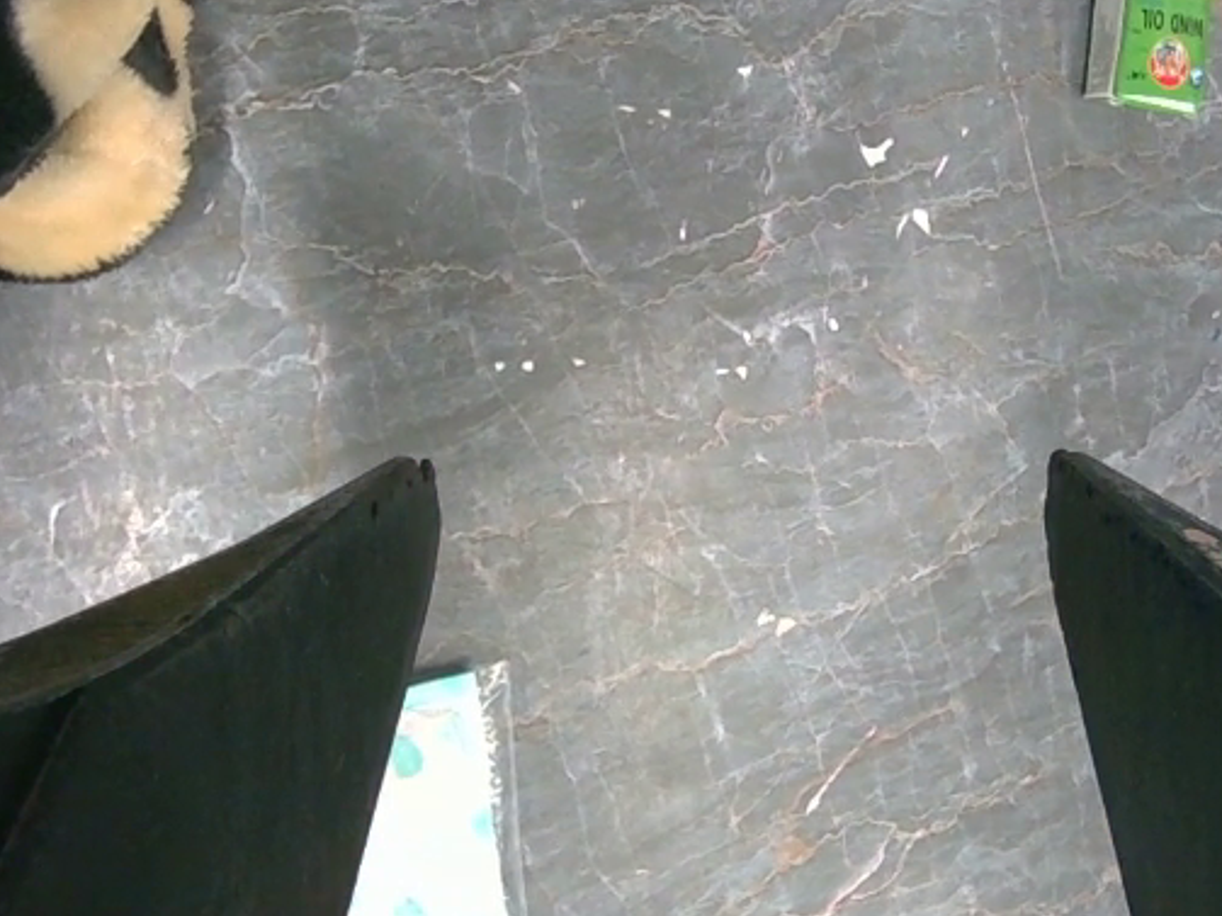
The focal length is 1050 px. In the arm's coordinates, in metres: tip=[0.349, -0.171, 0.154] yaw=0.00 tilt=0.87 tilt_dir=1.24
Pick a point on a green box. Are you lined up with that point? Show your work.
Green box: pixel (1152, 10)
Spot straight below the gripper: (550, 381)
Offset right in the image ≈ 0.180 m
Offset up in the image ≈ 0.106 m
Image right, in the arm's axes = (cos(yaw), sin(yaw)) = (cos(0.00), sin(0.00)) = (1.000, 0.000)
Image up, in the arm's axes = (-sin(yaw), cos(yaw)) = (0.000, 1.000)
Move = offset right × image right + offset up × image up = 0.180 × (1.000, 0.000) + 0.106 × (0.000, 1.000) = (0.180, 0.106) m
New position = tip + move = (0.349, -0.171) + (0.180, 0.106) = (0.529, -0.065) m
Length of the move = √(0.180² + 0.106²) = 0.209 m
Lined up (within 0.02 m)? 0.209 ≥ 0.02, so no
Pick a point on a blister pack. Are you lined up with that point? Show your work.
Blister pack: pixel (433, 805)
Spot straight below the gripper: (550, 381)
Offset right in the image ≈ -0.035 m
Offset up in the image ≈ -0.112 m
Image right, in the arm's axes = (cos(yaw), sin(yaw)) = (cos(0.00), sin(0.00)) = (1.000, 0.000)
Image up, in the arm's axes = (-sin(yaw), cos(yaw)) = (0.000, 1.000)
Move = offset right × image right + offset up × image up = -0.035 × (1.000, 0.000) + (-0.112) × (0.000, 1.000) = (-0.035, -0.112) m
New position = tip + move = (0.349, -0.171) + (-0.035, -0.112) = (0.314, -0.283) m
Length of the move = √((-0.035)² + (-0.112)²) = 0.117 m
Lined up (within 0.02 m)? 0.117 ≥ 0.02, so no
